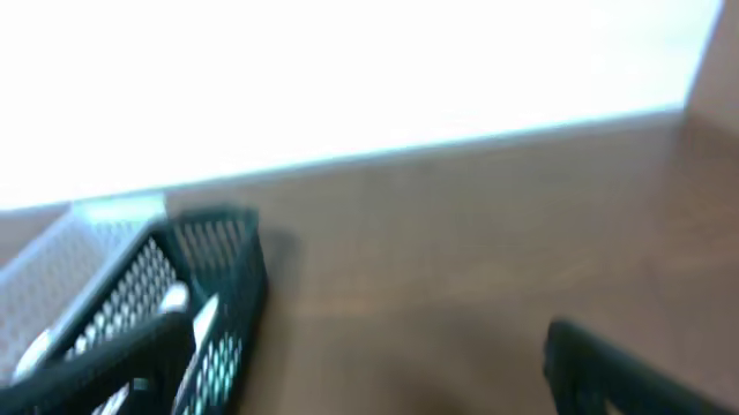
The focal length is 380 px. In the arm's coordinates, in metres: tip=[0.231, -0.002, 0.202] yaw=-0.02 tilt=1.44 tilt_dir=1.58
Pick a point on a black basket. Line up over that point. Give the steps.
Black basket: pixel (199, 249)
Where the gripper would land: below the image
Error right in the image ≈ -0.223 m
Error up in the image ≈ 0.270 m
Image right, in the arm's axes = (cos(yaw), sin(yaw)) = (cos(-0.02), sin(-0.02)) = (1.000, -0.020)
Image up, in the arm's axes = (-sin(yaw), cos(yaw)) = (0.020, 1.000)
Move = error right · image right + error up · image up = -0.223 · (1.000, -0.020) + 0.270 · (0.020, 1.000) = (-0.218, 0.274) m
Target = tip + move = (0.231, -0.002) + (-0.218, 0.274) = (0.013, 0.272) m
Length of the move = √((-0.218)² + 0.274²) = 0.350 m
Lined up before moving (within 0.02 m)? 0.350 ≥ 0.02, so no
